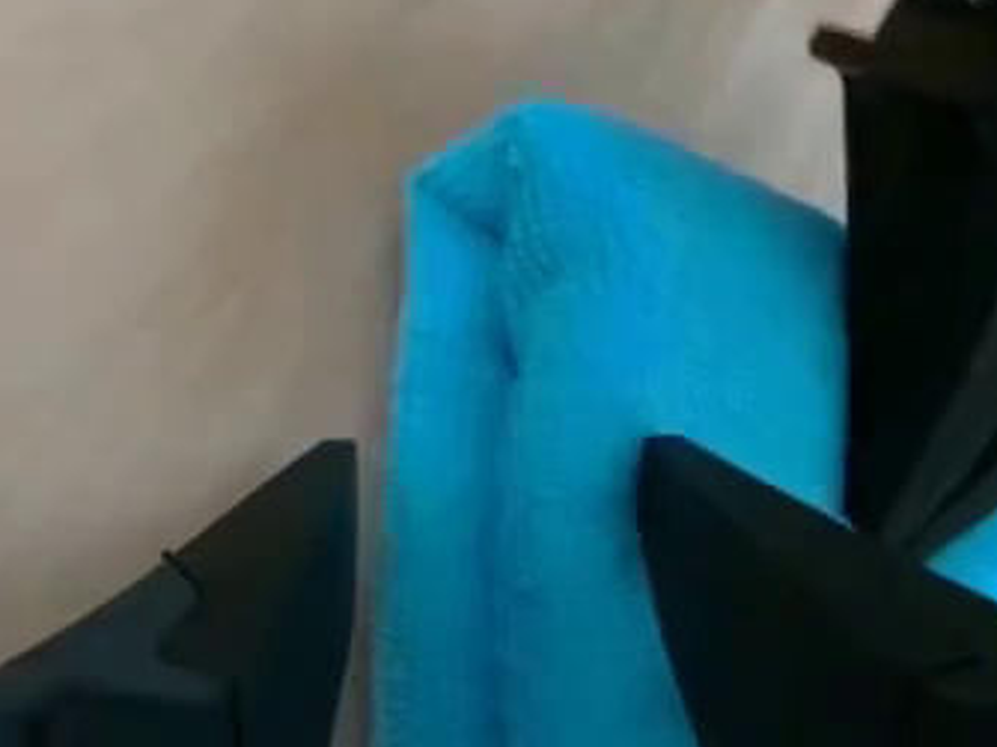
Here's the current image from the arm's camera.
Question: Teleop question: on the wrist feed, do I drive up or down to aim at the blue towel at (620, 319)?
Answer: up

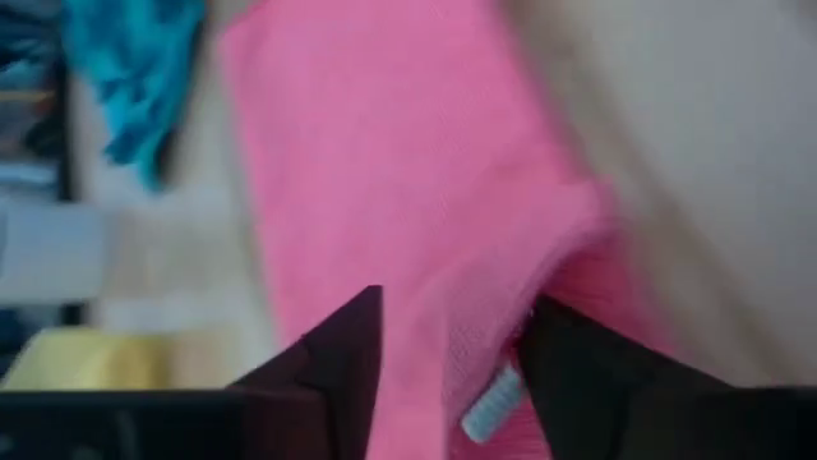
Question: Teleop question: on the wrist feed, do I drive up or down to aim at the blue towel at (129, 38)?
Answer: up

